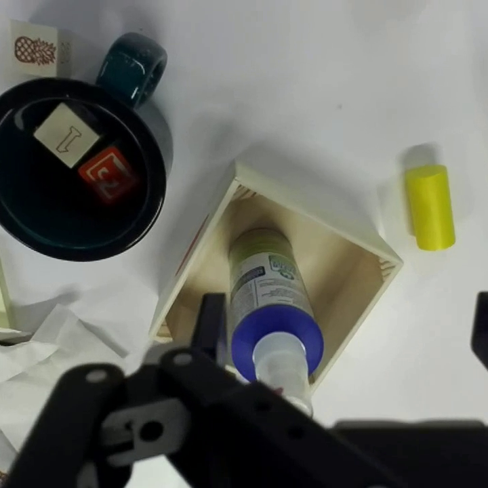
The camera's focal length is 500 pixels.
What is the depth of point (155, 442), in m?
0.115
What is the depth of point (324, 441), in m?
0.082
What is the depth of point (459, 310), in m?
0.437
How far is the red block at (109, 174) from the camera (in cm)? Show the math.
Real span ≈ 3.2 cm
Endpoints: (94, 155), (125, 196)
Apparent span = √((125 - 94)² + (196 - 155)²) = 51 px
Depth = focal length · real span / apparent span = 500 · 3.2 / 51 = 31.4 cm
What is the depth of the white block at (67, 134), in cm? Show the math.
Real span ≈ 2.9 cm
Endpoints: (51, 152), (81, 119)
Apparent span = √((81 - 51)² + (152 - 119)²) = 45 px
Depth = focal length · real span / apparent span = 500 · 2.9 / 45 = 32.2 cm
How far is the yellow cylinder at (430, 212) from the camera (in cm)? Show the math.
Real span ≈ 6.5 cm
Endpoints: (425, 166), (435, 250)
Apparent span = √((435 - 425)² + (250 - 166)²) = 85 px
Depth = focal length · real span / apparent span = 500 · 6.5 / 85 = 38.2 cm
